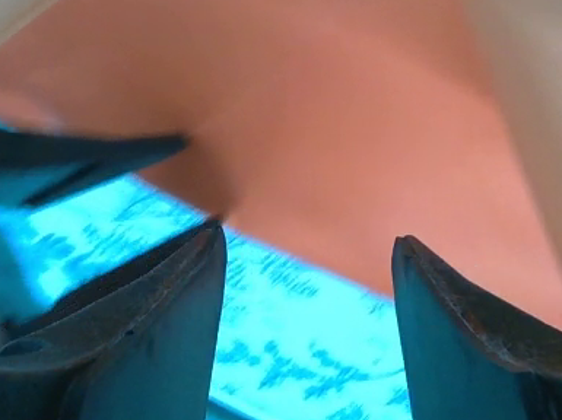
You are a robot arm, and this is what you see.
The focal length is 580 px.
Input: What's the depth to the point at (13, 56)?
A: 629 millimeters
B: 1330 millimeters
C: 298 millimeters
Output: C
Input: Where along the depth axis is the point at (248, 9), counting from the camera?
A: 238 millimeters
B: 425 millimeters
C: 757 millimeters
Output: A
Input: Of the point at (410, 232) and the point at (152, 331), which is a longer way from the camera?
A: the point at (152, 331)
B: the point at (410, 232)
Output: B
Input: Depth to the point at (355, 193), please.
A: 143 millimeters
B: 448 millimeters
C: 253 millimeters
D: 80 millimeters
Output: C
Input: Tell me the distance between the camera and the point at (260, 168).
A: 266 millimeters
B: 152 millimeters
Output: A
Input: Less than 600 millimeters between the lens and the point at (212, 54)?
A: No
B: Yes
Output: B
